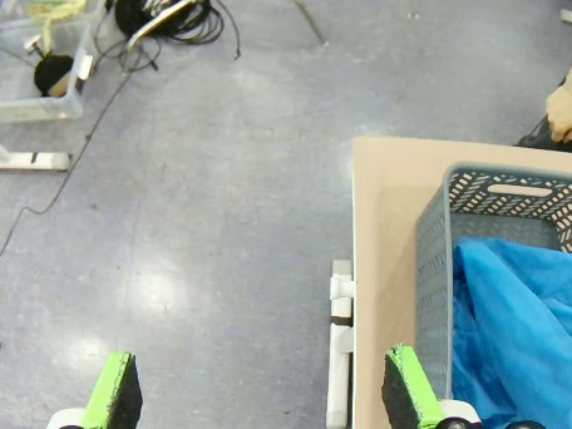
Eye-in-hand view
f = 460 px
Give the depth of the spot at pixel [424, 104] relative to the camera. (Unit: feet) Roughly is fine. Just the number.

5

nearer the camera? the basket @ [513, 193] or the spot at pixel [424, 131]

basket @ [513, 193]

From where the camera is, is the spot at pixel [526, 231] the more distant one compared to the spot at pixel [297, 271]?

no

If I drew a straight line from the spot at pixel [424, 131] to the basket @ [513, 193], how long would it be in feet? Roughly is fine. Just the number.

4

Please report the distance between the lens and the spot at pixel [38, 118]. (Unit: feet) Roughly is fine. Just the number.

5

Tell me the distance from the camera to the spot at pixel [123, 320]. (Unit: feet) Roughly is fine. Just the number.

4

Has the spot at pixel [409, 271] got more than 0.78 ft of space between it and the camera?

yes

